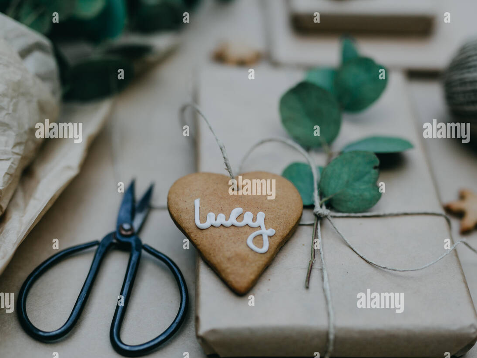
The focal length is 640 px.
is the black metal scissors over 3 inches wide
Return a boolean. true
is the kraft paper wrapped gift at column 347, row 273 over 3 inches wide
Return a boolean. true
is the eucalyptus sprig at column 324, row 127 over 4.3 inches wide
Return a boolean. false
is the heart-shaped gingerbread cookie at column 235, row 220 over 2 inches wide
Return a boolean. true
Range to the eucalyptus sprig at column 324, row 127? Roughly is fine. 16 inches, roughly.
